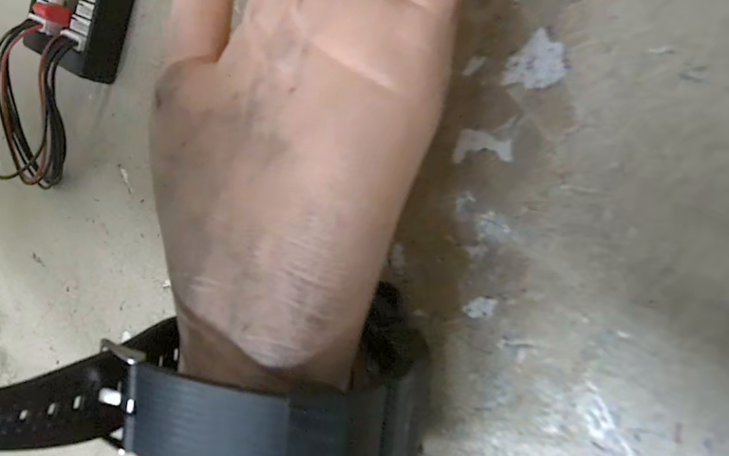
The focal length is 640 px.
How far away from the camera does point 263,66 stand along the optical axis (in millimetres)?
156

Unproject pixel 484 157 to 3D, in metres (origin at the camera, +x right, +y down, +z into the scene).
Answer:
(0.029, -0.018, 0.179)

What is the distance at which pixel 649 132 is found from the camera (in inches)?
6.23

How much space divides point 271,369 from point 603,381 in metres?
0.075

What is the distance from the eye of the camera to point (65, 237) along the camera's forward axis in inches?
11.77

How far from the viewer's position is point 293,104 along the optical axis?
0.148 m

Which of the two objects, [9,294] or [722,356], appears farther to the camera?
[9,294]

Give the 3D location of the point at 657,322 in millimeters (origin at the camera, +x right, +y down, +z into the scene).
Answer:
(60, 18, 157)

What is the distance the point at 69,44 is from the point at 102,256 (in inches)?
3.59

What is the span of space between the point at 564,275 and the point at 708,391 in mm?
34

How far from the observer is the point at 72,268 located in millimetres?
295

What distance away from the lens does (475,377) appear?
0.588 ft

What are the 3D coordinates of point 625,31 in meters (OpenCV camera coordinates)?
(0.057, -0.042, 0.161)

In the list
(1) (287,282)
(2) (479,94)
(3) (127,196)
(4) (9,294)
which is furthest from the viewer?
(4) (9,294)

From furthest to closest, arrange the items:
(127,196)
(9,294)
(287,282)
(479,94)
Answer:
(9,294) → (127,196) → (479,94) → (287,282)

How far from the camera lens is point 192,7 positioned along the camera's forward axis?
0.175m

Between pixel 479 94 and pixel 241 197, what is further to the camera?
pixel 479 94

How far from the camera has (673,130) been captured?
156mm

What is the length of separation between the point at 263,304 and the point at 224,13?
8.2 cm

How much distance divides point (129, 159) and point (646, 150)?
0.655 ft

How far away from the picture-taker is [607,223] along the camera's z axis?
16.2cm
